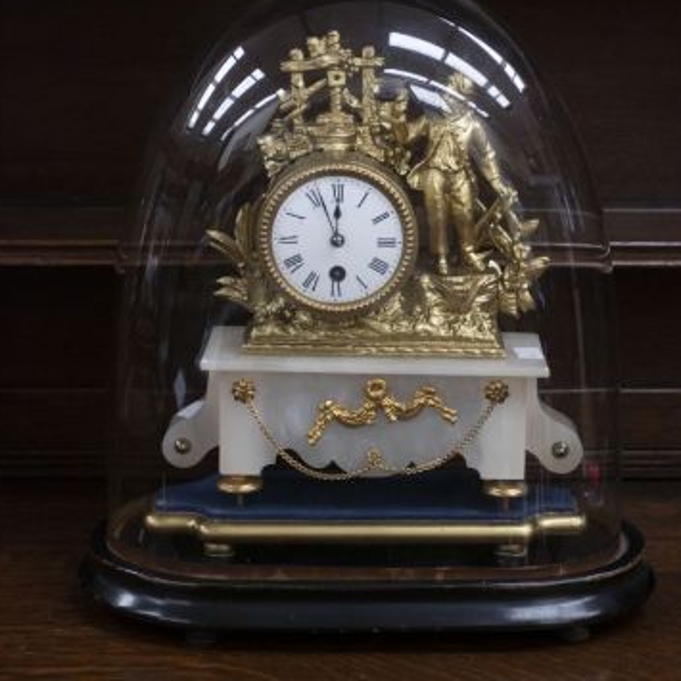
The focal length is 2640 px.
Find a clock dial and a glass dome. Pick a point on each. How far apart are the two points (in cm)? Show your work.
Clock dial: at (336, 240), depth ~ 166.6 cm
Glass dome: at (244, 167), depth ~ 171.2 cm
Difference across the image ~ 7.7 cm
Depth difference = 171.2 - 166.6 = 4.6 cm
Straight-line distance = sqrt(difference across the image**2 + depth difference**2) = sqrt(7.7**2 + 4.6**2) = 9.0 cm
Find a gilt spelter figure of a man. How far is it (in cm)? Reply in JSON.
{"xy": [453, 173], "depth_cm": 168.6}
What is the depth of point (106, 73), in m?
1.981
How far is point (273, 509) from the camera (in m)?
1.686
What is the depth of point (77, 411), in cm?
200.4
